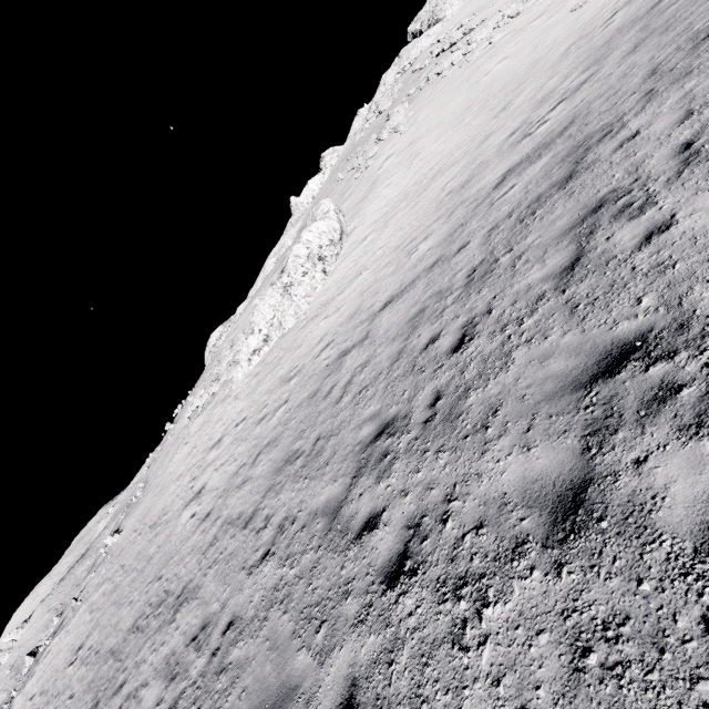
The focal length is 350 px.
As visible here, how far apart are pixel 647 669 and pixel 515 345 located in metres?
4.05

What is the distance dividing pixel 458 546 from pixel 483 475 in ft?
2.83

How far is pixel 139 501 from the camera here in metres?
23.2

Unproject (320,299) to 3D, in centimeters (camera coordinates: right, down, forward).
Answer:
(-188, -305, 1973)

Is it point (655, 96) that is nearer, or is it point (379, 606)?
point (379, 606)

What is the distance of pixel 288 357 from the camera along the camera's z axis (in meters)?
17.5

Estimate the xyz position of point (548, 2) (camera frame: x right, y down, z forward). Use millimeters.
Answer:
(13402, -24247, 24438)

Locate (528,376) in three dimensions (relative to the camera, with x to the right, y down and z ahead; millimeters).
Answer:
(2397, 297, 4871)

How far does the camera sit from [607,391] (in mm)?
3766

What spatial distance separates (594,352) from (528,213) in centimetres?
582

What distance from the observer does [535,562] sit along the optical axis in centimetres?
319

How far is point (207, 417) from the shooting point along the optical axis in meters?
22.0

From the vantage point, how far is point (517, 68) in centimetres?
2041

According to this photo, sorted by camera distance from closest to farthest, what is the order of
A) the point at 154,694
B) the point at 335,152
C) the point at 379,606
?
1. the point at 379,606
2. the point at 154,694
3. the point at 335,152

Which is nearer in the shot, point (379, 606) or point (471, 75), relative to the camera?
point (379, 606)

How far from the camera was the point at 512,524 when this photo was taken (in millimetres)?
3598

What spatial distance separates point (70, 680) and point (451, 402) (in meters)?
17.3

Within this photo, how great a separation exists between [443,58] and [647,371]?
128 feet

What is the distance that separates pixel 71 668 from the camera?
13438 mm

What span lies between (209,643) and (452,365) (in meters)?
7.13

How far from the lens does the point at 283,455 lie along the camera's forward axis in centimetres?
1052

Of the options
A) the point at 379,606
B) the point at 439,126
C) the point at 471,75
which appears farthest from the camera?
the point at 471,75

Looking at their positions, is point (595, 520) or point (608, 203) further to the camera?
point (608, 203)
